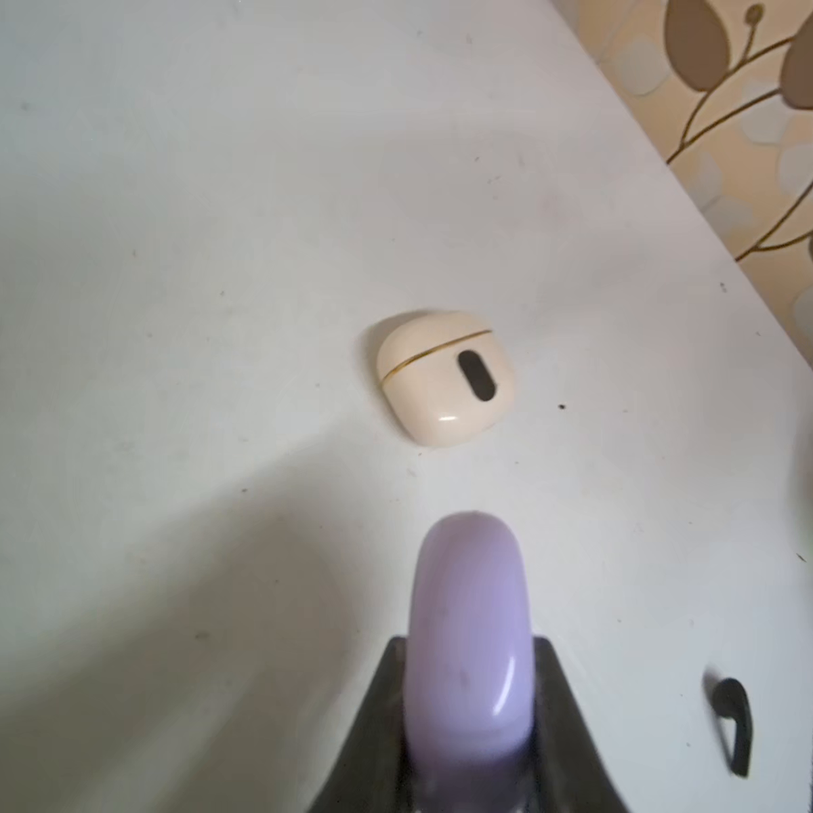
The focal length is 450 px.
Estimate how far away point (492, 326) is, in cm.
21.0
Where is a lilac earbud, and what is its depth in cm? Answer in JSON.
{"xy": [468, 670], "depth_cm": 7.9}
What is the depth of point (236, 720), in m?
0.10
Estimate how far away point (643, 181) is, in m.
0.43
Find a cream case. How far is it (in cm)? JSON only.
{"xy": [446, 374], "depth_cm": 15.1}
